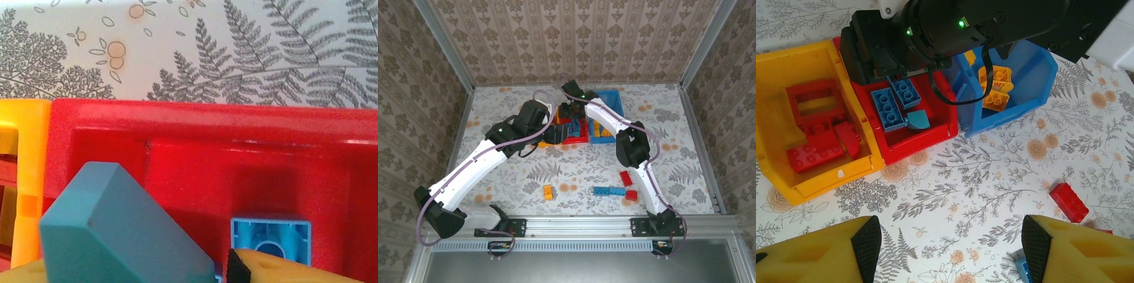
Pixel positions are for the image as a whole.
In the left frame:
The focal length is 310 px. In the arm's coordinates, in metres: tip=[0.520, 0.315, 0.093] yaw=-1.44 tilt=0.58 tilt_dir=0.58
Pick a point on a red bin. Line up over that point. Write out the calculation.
Red bin: pixel (227, 128)
Going straight down, the gripper lands at: (154, 264)
Offset right in the picture ≈ 0.022 m
Offset up in the picture ≈ 0.039 m
Picture right, in the arm's axes = (cos(yaw), sin(yaw)) = (cos(-1.44), sin(-1.44)) = (0.130, -0.991)
Picture up, in the arm's axes = (-sin(yaw), cos(yaw)) = (0.991, 0.130)
Move = offset right × picture right + offset up × picture up = 0.022 × (0.130, -0.991) + 0.039 × (0.991, 0.130) = (0.042, -0.017) m
Target = tip + move = (0.520, 0.315) + (0.042, -0.017) = (0.562, 0.298) m
Length of the move = √(0.042² + (-0.017)²) = 0.045 m
Already lined up (within 0.02 m)? 0.045 ≥ 0.02, so no
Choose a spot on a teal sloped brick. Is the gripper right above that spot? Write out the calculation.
Teal sloped brick: pixel (113, 235)
Going straight down, the gripper lands at: (154, 264)
Offset right in the picture ≈ -0.001 m
Offset up in the picture ≈ 0.015 m
Picture right, in the arm's axes = (cos(yaw), sin(yaw)) = (cos(-1.44), sin(-1.44)) = (0.130, -0.991)
Picture up, in the arm's axes = (-sin(yaw), cos(yaw)) = (0.991, 0.130)
Move = offset right × picture right + offset up × picture up = -0.001 × (0.130, -0.991) + 0.015 × (0.991, 0.130) = (0.015, 0.003) m
Target = tip + move = (0.520, 0.315) + (0.015, 0.003) = (0.535, 0.318) m
Length of the move = √(0.015² + 0.003²) = 0.015 m
Lined up (within 0.02 m)? 0.015 < 0.02, so yes
